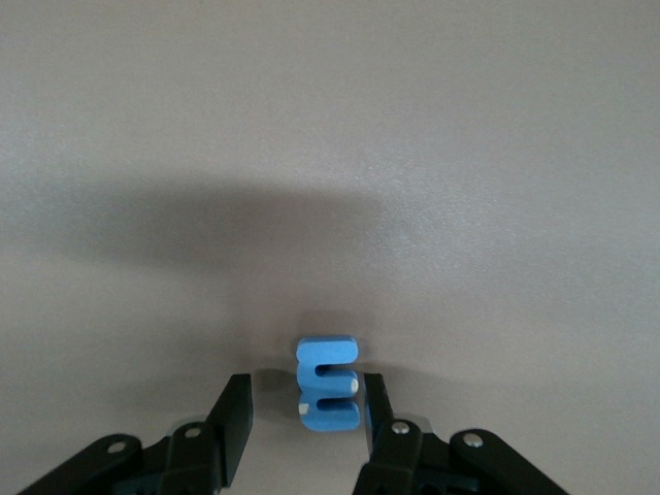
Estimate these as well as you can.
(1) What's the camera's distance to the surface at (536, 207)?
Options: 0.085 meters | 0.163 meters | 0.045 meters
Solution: 0.163 meters
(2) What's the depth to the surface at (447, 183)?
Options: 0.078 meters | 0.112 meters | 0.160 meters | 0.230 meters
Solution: 0.160 meters
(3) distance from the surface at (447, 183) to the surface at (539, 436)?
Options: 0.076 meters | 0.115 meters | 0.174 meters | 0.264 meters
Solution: 0.115 meters
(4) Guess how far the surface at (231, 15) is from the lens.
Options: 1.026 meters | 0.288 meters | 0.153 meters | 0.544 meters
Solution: 0.153 meters
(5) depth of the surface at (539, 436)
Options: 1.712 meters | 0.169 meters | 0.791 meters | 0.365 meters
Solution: 0.169 meters
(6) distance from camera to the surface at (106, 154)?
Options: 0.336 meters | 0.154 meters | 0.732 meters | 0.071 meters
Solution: 0.154 meters
